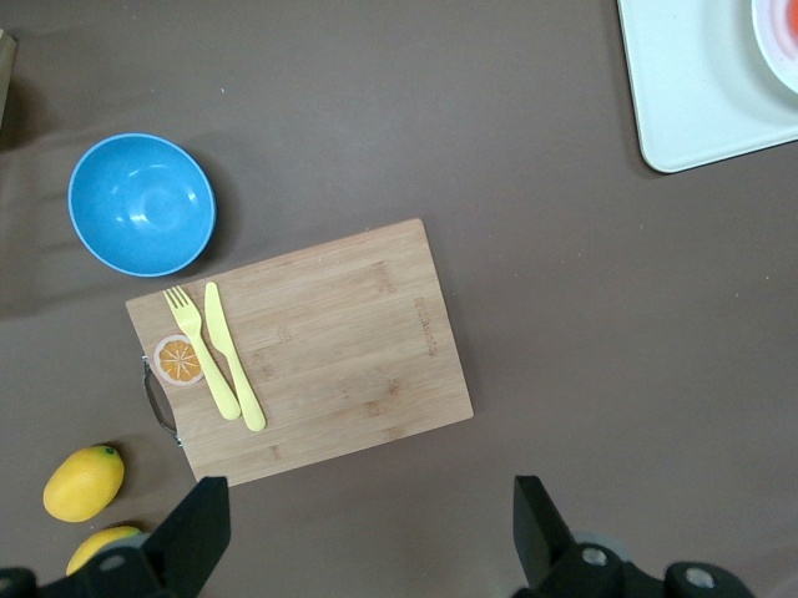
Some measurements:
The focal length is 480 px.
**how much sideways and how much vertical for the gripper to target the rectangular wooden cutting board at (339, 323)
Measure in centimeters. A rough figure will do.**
About 6 centimeters to the left and 1 centimeter up.

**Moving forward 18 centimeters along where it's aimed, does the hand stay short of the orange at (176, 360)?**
Yes.

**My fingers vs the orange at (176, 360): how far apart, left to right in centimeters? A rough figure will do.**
Estimate: 24 centimeters to the left.

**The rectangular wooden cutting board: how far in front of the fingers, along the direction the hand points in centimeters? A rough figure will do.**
37 centimeters ahead.

